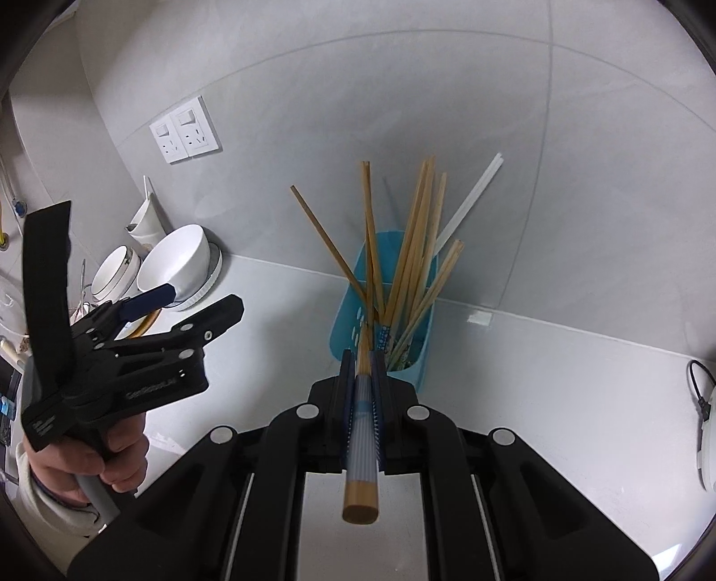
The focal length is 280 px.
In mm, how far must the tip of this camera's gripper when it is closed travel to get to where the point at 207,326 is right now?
87

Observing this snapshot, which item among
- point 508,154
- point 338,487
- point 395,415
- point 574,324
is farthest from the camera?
point 574,324

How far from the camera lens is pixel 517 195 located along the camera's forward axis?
0.220 meters

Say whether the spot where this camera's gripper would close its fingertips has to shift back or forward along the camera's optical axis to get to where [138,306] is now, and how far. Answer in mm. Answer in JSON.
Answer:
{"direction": "forward", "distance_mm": 40}

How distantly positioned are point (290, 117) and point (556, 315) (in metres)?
0.410

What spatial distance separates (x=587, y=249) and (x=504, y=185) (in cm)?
12.0

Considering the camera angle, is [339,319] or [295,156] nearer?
[339,319]

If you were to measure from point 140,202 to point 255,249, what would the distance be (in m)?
0.394

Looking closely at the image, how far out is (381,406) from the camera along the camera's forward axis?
8.5cm

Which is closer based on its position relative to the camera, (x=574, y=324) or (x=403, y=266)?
(x=403, y=266)

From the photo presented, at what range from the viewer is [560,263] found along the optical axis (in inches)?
9.85

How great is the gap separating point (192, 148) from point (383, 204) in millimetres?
302

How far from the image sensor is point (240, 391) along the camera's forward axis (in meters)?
0.342

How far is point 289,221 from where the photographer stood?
0.380 m

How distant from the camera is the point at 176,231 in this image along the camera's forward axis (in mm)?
483

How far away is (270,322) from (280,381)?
0.102 meters

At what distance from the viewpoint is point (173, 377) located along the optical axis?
9.4cm

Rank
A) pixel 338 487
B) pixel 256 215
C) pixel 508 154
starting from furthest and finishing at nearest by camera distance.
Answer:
pixel 256 215, pixel 338 487, pixel 508 154

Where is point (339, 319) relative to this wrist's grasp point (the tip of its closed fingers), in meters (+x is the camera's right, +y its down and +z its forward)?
(-0.023, -0.012, 0.114)

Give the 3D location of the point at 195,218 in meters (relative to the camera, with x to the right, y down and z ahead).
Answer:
(-0.349, -0.150, 0.476)

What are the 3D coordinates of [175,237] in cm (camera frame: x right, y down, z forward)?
(-40.9, -11.6, 48.5)

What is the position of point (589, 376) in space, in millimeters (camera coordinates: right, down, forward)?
(303, 115, 267)

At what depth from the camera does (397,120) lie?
211 mm

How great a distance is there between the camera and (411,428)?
0.248 feet

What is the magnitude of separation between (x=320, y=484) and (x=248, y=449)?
25.5 centimetres

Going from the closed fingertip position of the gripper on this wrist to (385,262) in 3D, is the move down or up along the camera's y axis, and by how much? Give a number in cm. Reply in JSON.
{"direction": "up", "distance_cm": 7.1}

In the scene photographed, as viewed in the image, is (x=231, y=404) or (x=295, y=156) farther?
(x=231, y=404)
